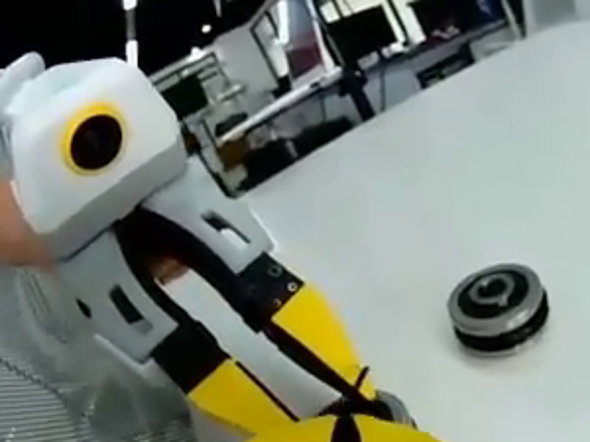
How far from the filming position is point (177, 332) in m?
0.146

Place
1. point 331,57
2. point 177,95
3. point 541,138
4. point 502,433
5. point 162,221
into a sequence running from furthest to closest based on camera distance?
point 177,95 > point 331,57 > point 541,138 > point 162,221 > point 502,433

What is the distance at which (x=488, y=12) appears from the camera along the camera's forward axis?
2131mm

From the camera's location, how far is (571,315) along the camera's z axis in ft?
0.476

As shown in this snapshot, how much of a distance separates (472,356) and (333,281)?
0.133 metres

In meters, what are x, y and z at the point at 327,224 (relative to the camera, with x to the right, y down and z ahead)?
(0.030, 0.004, 0.385)

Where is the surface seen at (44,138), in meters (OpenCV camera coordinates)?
(-0.091, -0.029, 0.129)

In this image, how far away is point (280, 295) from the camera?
0.511ft

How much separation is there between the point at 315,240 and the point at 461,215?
0.133 m

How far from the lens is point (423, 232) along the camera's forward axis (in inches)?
11.05

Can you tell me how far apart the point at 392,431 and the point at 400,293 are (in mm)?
140

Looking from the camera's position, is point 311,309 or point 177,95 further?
point 177,95

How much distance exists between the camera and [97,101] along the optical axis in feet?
0.460

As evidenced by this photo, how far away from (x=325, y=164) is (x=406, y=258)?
38.5 cm

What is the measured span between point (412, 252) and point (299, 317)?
0.135 m

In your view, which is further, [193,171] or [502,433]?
[193,171]

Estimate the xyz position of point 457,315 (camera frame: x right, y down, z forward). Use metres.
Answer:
(0.067, 0.040, 0.161)

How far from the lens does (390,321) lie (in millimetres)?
211

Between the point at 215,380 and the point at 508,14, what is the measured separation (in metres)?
2.638

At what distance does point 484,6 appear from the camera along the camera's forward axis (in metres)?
2.151

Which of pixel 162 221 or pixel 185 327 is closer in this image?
pixel 185 327

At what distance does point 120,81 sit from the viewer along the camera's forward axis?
0.145 metres

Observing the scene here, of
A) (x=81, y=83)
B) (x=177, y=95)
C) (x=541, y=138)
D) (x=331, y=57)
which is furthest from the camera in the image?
(x=177, y=95)
